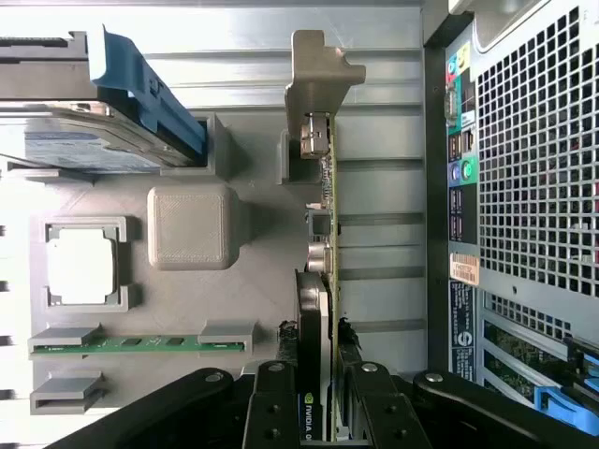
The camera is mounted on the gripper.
Compute the depth of the grey holder tray at pixel (187, 224) in camera coordinates.
Options: 12.1 centimetres | 3.3 centimetres | 23.3 centimetres | 6.3 centimetres
Answer: 12.1 centimetres
If you measured straight from the grey holder tray at pixel (187, 224) to the spot at pixel (512, 217) with a ruler, what would you get?
Options: 15.6 centimetres | 30.5 centimetres | 8.0 centimetres
Answer: 15.6 centimetres
Tell me how far into the scene the spot at pixel (442, 232) sits, measured from the camera.
Options: 13.3 centimetres | 25.3 centimetres | 7.0 centimetres | 3.7 centimetres
Answer: 25.3 centimetres
The spot at pixel (444, 14) and the spot at pixel (539, 30): distance?
Options: 13.7 centimetres | 7.3 centimetres
Answer: 7.3 centimetres
Which of the spot at pixel (512, 217) and the spot at pixel (29, 429) is the camera farther from?
Options: the spot at pixel (512, 217) | the spot at pixel (29, 429)
Answer: the spot at pixel (29, 429)
